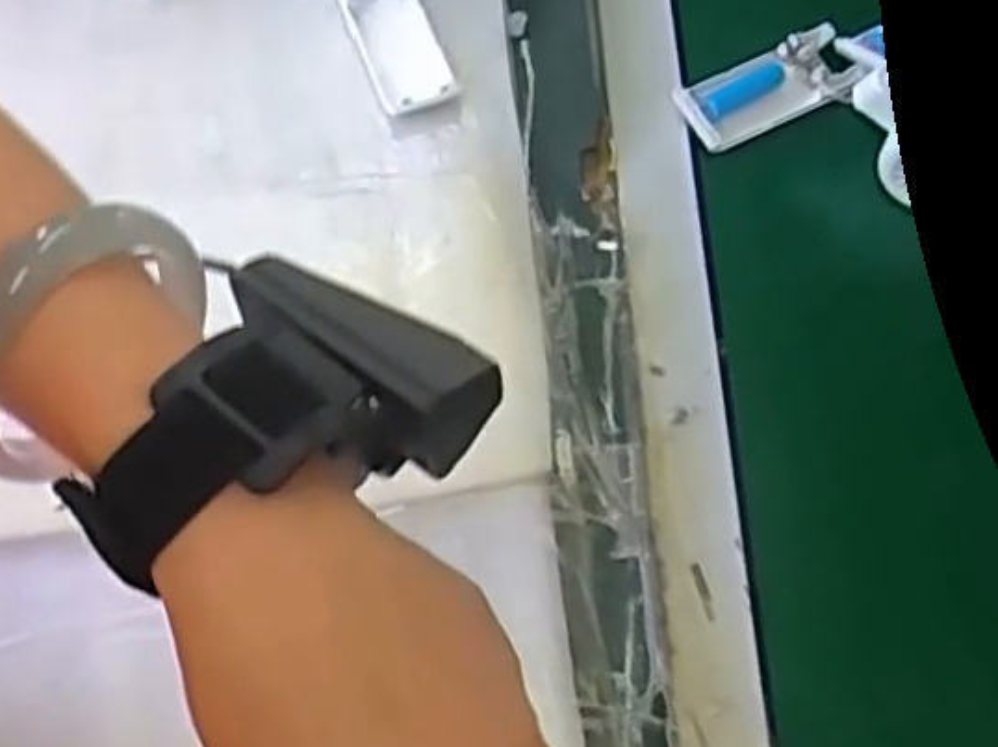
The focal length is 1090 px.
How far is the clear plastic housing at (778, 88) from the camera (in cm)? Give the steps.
Opposite edges: (702, 145), (859, 68)
True size ≈ 9.5 cm
Apparent size = √((859 − 702)² + (145 − 68)²) = 175 px
Depth = focal length × true size / apparent size = 1090 × 9.5 / 175 = 59.2 cm
